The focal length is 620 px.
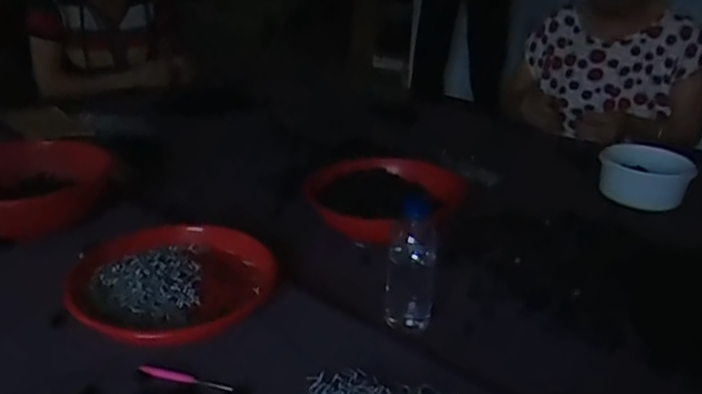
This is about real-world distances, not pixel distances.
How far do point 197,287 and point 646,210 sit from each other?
2.591ft

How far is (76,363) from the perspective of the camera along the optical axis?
2.187 feet

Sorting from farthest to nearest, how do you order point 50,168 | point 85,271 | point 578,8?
point 578,8, point 50,168, point 85,271

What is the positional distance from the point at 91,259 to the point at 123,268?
5.3cm

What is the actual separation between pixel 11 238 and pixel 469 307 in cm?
63.0

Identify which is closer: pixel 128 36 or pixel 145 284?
pixel 145 284

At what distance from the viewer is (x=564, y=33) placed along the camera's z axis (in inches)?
55.01

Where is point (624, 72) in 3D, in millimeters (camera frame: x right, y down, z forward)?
(557, -254, 1257)

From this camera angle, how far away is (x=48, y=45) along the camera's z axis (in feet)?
5.332

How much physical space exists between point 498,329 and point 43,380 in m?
0.538

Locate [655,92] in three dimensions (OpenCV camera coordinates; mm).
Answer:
(606, -208, 1227)

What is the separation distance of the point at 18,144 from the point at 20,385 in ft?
2.376

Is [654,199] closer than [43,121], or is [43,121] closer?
[654,199]

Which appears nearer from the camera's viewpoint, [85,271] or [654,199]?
[85,271]

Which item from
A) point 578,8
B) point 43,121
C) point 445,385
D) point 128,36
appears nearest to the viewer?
point 445,385

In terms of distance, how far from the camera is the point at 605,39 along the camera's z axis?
1311 millimetres

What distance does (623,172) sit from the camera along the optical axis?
3.544 feet

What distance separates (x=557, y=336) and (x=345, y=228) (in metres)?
0.330

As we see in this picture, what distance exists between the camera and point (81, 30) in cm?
167.3

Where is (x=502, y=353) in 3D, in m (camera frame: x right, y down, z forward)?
(0.189, 0.195, 0.767)

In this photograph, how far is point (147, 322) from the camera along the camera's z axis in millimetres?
725

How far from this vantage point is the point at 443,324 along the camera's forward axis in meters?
0.787

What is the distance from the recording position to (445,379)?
2.183 ft
